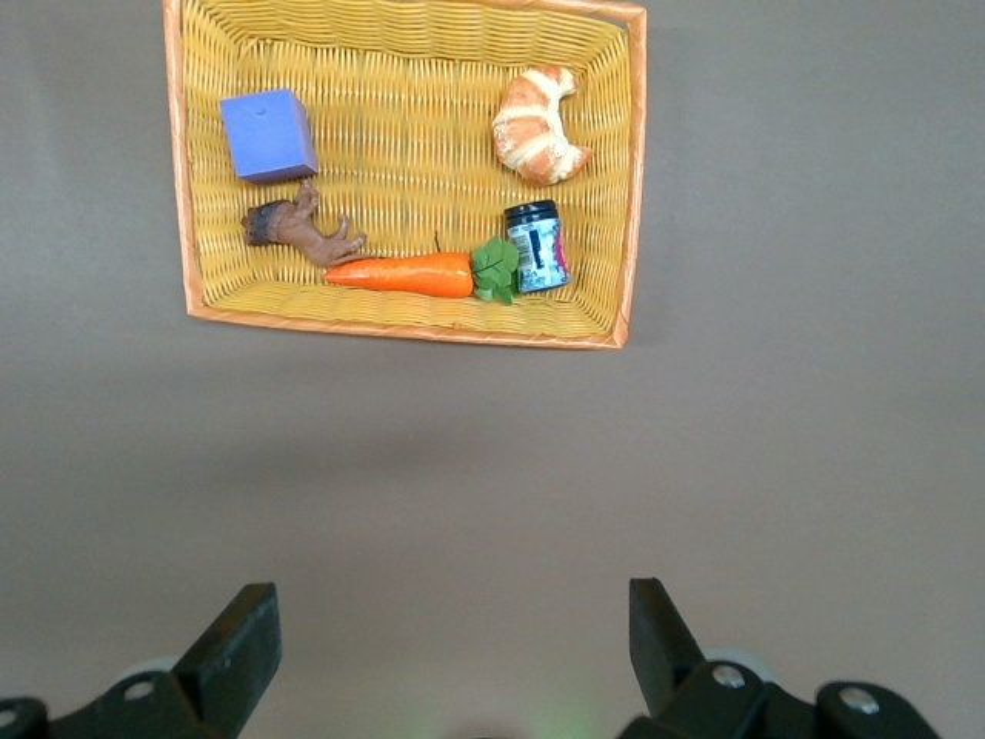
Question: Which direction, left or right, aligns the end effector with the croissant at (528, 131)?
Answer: right

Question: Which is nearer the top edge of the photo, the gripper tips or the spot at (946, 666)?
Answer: the gripper tips

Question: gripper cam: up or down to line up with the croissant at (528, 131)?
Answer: up

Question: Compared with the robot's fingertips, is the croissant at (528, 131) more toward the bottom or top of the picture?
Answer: top

